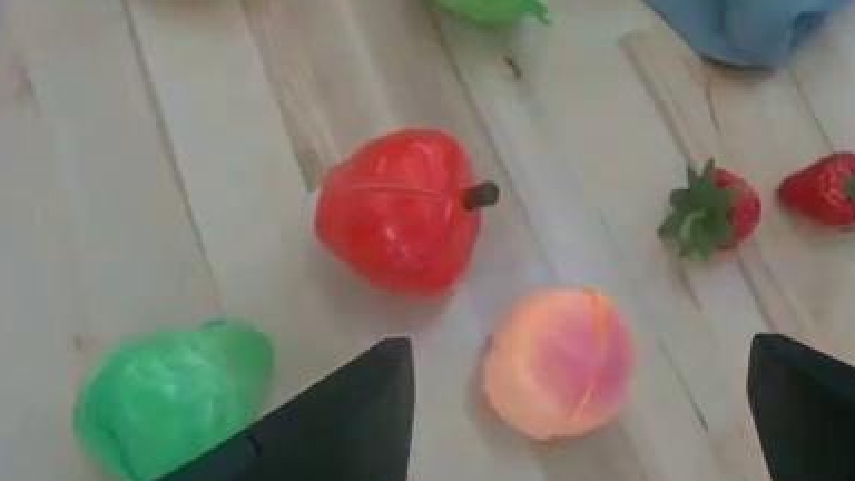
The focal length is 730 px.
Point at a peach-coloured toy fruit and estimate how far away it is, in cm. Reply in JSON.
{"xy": [559, 366], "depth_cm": 24.1}
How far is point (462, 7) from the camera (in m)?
0.310
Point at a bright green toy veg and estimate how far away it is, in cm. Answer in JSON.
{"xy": [172, 393], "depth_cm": 21.9}
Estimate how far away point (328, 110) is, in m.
0.305
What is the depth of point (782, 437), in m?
0.095
